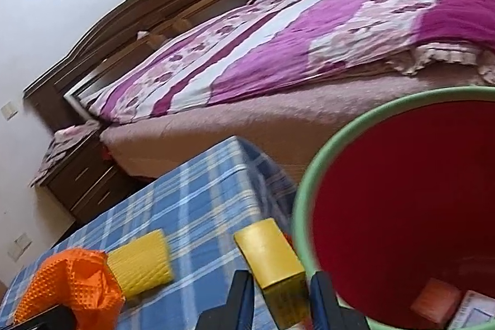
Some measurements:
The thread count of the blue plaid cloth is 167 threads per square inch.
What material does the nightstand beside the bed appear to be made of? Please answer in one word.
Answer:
Wood
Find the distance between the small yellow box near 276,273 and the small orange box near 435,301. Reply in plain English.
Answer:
Measured in 3D, the distance from the small yellow box near 276,273 to the small orange box near 435,301 is 323 mm.
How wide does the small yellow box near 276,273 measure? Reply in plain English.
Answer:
The width of the small yellow box near 276,273 is 16 mm.
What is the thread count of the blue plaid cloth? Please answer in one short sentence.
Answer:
The thread count of the blue plaid cloth is 167 threads per square inch.
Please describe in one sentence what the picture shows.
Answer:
The picture shows a gripper holding a yellow box-shaped item near a green-rimmed container with a red interior, beside a surface covered in blue plaid cloth, with a bed and a nightstand in the background.
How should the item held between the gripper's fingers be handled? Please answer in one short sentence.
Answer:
It should be gripped gently and steadily so that it is neither crushed nor dropped.
